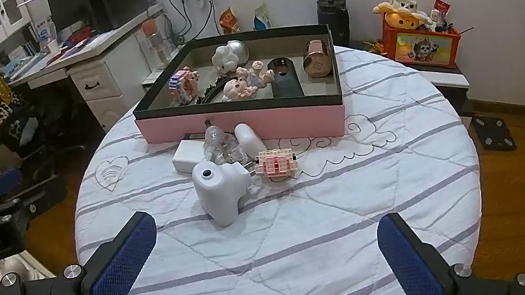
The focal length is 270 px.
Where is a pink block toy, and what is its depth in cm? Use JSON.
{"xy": [277, 164], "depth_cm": 26.0}
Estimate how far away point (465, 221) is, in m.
0.20
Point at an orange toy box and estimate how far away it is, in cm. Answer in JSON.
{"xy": [421, 48], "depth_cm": 90.1}
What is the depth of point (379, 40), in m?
1.13
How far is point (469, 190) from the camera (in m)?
0.22
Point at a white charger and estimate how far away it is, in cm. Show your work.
Position in the image: (188, 155)
Edges: (188, 139), (188, 174)
Apparent size = 174 - 139 = 35 px
Real size ≈ 4.4 cm
Distance = focal length × real size / apparent size = 270 × 4.4 / 35 = 33.9 cm
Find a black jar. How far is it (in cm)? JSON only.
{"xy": [333, 16], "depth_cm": 100.0}
